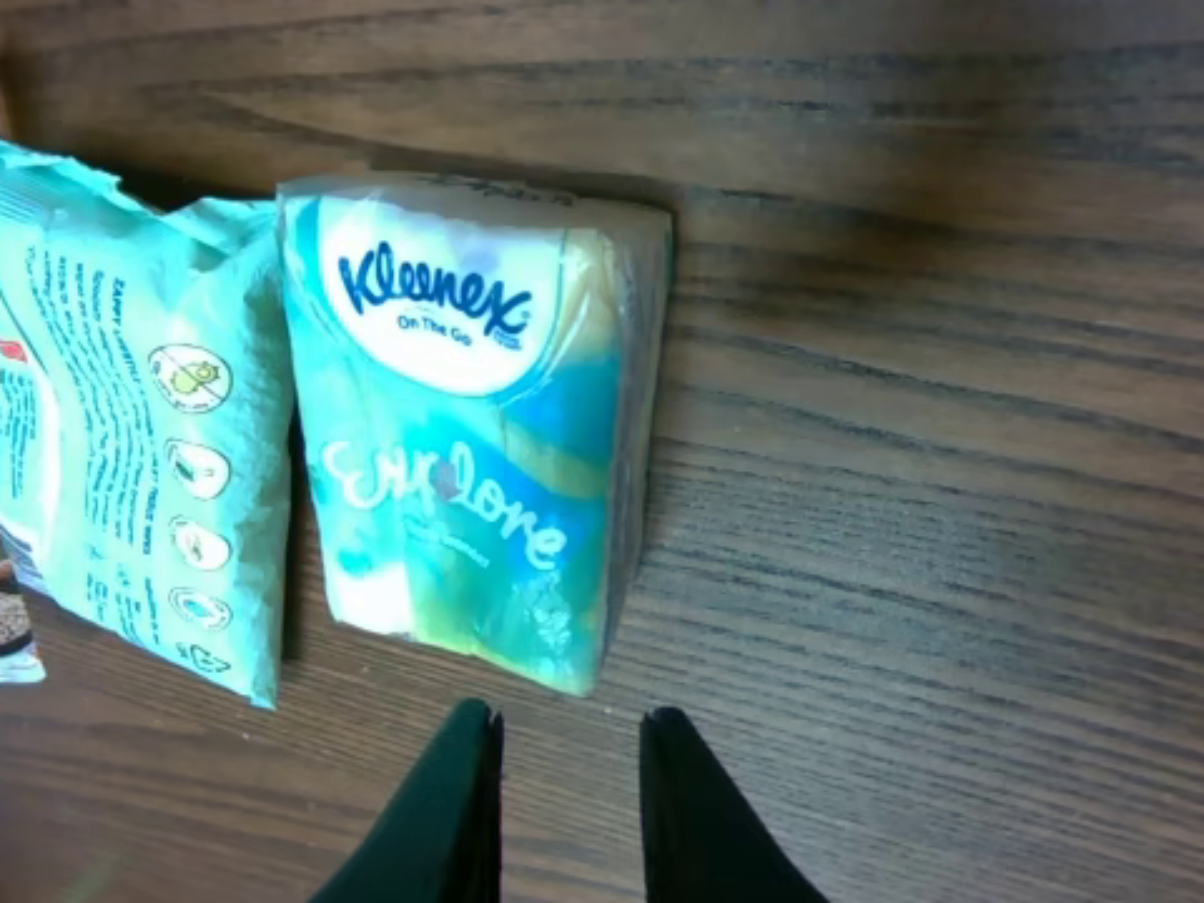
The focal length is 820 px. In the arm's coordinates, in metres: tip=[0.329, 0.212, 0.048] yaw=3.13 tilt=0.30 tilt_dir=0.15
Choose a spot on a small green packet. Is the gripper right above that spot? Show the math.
Small green packet: pixel (99, 302)
Going straight down, the gripper lands at: (692, 508)
Offset right in the image ≈ -0.087 m
Offset up in the image ≈ 0.038 m
Image right, in the arm's axes = (cos(yaw), sin(yaw)) = (cos(3.13), sin(3.13)) = (-1.000, 0.012)
Image up, in the arm's axes = (-sin(yaw), cos(yaw)) = (-0.012, -1.000)
Move = offset right × image right + offset up × image up = -0.087 × (-1.000, 0.012) + 0.038 × (-0.012, -1.000) = (0.087, -0.039) m
Target = tip + move = (0.329, 0.212) + (0.087, -0.039) = (0.416, 0.173) m
Distance to move = √(0.087² + (-0.039)²) = 0.095 m
Lined up (within 0.02 m)? 0.095 ≥ 0.02, so no
